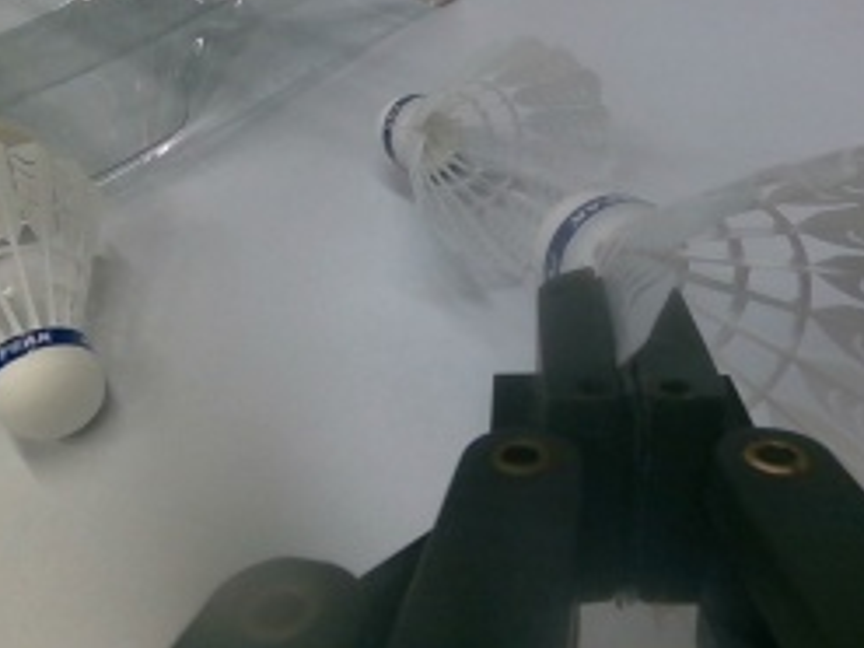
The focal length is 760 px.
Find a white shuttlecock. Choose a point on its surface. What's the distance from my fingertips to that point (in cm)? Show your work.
Where the fingertips would meet: pixel (594, 330), depth ~ 11.2 cm
White shuttlecock: pixel (494, 141), depth ~ 23.3 cm
Forward = object depth - fingertip depth = 23.3 - 11.2 = 12.1 cm
Right of the fingertips ~ -2.1 cm
Down from the fingertips ~ -5.1 cm
Total distance = sqrt(forward**2 + right**2 + down**2) = sqrt(12.1**2 + (-2.1)**2 + (-5.1)**2) = 13.3 cm
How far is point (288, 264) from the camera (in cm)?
23.6
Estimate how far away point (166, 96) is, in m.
0.32
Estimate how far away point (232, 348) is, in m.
0.21
